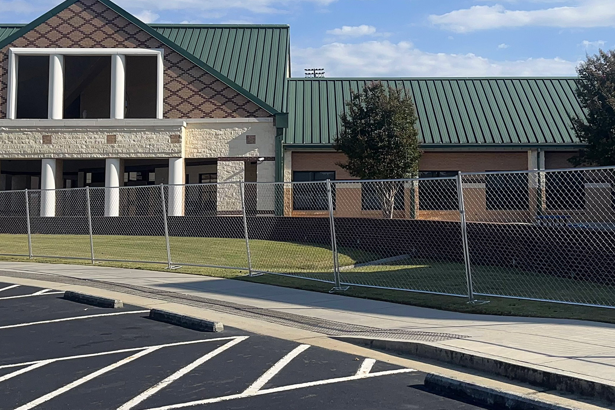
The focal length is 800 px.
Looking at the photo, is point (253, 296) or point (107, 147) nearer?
point (253, 296)

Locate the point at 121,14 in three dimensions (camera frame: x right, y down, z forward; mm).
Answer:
(-7680, -7850, 32612)

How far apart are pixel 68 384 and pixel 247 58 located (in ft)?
103

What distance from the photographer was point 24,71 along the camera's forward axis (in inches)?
1379

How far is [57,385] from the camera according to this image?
7477 mm

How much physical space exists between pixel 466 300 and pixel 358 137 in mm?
16415

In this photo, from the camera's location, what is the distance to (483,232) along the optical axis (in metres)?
16.9

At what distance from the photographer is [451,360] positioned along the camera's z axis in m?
8.38

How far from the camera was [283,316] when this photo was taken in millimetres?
11541

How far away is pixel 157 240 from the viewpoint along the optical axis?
24.6 meters

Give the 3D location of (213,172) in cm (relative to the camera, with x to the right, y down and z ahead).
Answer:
(-408, -144, 3488)

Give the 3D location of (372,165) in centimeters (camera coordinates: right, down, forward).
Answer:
(228, -138, 2815)

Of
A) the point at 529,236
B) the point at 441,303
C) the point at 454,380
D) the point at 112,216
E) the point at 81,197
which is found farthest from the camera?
the point at 81,197

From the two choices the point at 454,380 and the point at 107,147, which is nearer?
the point at 454,380

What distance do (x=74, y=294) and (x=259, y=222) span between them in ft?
47.7

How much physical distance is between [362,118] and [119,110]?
10.3 m

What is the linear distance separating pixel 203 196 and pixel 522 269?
59.9 feet

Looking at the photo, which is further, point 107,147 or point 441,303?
point 107,147

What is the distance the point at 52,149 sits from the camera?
32.2m

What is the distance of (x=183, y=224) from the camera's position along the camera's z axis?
2687 cm

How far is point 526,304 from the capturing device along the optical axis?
11901mm

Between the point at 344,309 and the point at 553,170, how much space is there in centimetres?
369

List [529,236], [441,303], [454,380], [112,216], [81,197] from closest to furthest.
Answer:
[454,380], [441,303], [529,236], [112,216], [81,197]
